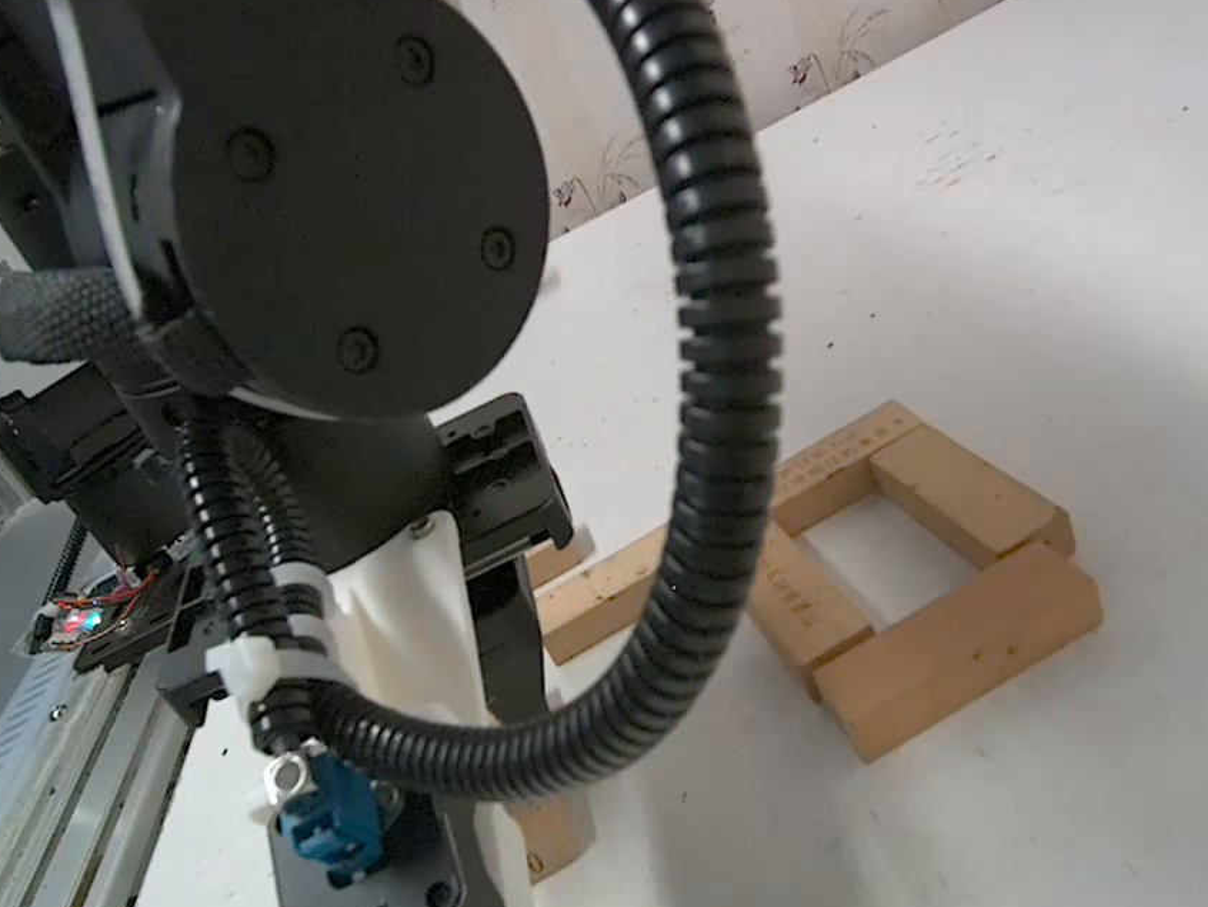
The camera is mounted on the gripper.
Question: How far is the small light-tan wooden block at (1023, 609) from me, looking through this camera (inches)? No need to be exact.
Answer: 10 in

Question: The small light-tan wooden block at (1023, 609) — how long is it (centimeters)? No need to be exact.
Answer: 8 cm

